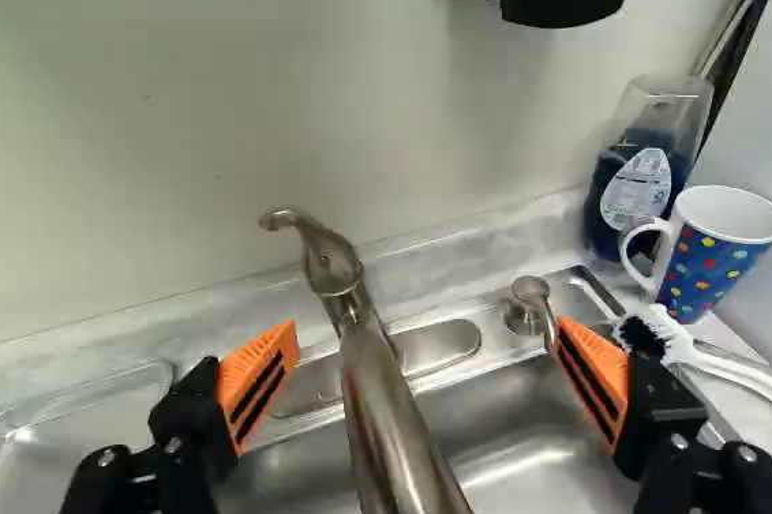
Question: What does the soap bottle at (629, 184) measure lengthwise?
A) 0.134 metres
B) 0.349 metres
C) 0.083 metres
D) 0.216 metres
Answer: D

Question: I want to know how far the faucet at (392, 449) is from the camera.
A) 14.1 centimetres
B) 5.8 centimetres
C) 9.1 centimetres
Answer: A

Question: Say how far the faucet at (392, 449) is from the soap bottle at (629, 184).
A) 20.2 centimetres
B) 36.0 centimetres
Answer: B

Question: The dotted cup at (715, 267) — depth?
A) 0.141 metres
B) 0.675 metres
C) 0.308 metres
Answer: C

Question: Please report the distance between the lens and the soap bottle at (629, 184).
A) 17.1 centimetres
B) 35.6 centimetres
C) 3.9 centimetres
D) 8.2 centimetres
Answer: B

